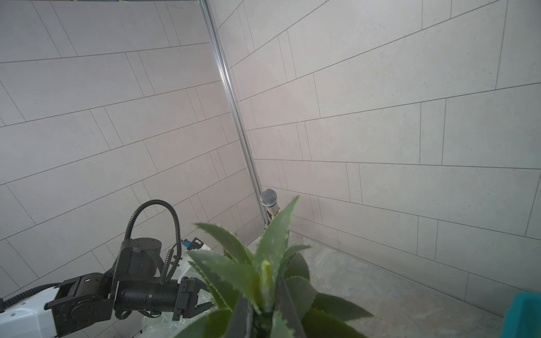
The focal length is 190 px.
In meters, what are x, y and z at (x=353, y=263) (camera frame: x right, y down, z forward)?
(0.313, 0.271, 0.649)

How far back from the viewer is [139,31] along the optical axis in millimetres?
620

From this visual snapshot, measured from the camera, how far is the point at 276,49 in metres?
0.574

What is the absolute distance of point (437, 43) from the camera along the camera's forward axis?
334 millimetres

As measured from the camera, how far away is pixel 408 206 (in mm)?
484

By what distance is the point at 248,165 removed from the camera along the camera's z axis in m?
0.929

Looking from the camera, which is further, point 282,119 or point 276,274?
point 282,119

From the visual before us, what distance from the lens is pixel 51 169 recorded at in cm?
53.0

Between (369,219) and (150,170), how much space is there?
753 millimetres

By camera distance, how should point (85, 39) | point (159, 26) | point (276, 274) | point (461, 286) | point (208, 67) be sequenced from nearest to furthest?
1. point (276, 274)
2. point (461, 286)
3. point (85, 39)
4. point (159, 26)
5. point (208, 67)

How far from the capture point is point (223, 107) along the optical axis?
825 mm

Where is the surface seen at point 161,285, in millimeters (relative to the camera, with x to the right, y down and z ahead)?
(-198, 196, 374)

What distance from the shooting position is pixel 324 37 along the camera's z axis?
461 millimetres

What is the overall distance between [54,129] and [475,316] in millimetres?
1153

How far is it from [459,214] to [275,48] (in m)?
0.609

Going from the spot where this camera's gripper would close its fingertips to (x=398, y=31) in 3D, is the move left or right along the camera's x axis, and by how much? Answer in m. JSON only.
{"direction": "right", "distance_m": 0.261}

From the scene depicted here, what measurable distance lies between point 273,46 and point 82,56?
21.83 inches

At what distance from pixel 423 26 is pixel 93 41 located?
0.822 meters

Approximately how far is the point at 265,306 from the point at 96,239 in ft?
2.497

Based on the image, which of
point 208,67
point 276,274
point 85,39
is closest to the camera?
point 276,274

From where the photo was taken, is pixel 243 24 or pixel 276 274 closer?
pixel 276 274

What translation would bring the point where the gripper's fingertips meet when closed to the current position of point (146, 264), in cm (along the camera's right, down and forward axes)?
(-22.7, 10.4, 27.7)

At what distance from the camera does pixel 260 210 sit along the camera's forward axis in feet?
3.347

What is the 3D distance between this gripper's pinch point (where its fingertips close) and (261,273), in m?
0.017

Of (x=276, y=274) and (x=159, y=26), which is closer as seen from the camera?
(x=276, y=274)

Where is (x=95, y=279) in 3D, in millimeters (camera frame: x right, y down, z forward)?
(-306, 171, 347)

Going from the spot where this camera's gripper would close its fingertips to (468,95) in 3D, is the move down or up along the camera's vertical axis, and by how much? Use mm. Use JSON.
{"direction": "up", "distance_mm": 189}
